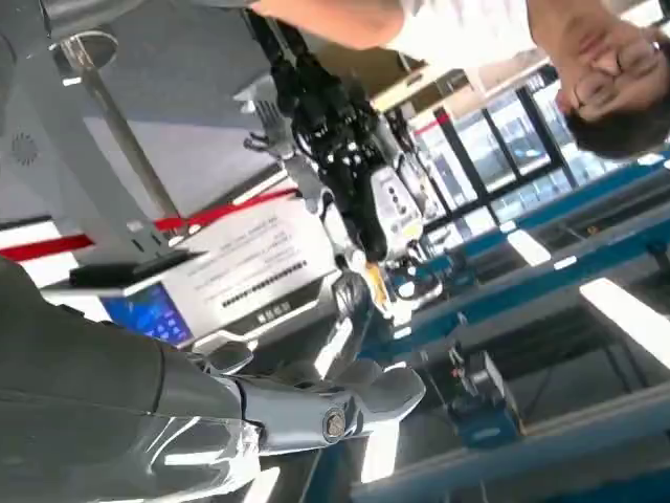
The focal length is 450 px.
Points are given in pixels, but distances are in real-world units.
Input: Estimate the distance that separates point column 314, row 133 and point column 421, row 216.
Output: ~1.9 feet
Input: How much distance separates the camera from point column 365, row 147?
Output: ~6.6 feet
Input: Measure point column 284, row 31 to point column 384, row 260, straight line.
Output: ~3.8 feet
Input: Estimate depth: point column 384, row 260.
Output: ~6.3 feet
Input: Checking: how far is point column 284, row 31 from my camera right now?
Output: ~6.8 feet
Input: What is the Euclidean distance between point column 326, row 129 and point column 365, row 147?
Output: ~0.7 feet
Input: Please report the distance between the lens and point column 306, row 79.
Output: ~6.6 feet
